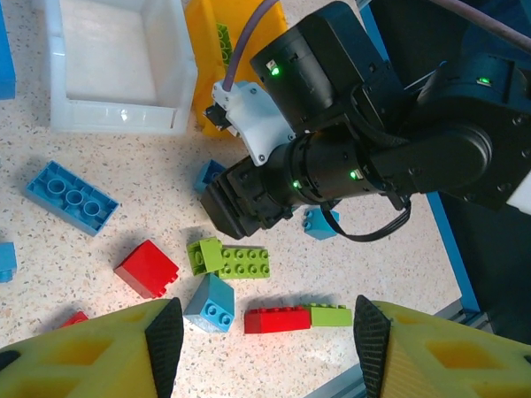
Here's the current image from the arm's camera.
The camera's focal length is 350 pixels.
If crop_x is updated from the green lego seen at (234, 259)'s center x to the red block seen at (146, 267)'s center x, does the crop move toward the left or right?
Left
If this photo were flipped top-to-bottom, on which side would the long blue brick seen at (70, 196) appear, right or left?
Left
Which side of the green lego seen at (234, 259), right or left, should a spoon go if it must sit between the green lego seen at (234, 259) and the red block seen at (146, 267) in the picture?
Left
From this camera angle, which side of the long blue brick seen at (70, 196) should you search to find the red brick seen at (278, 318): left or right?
Right
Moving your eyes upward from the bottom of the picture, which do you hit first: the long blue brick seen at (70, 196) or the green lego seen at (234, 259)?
The green lego
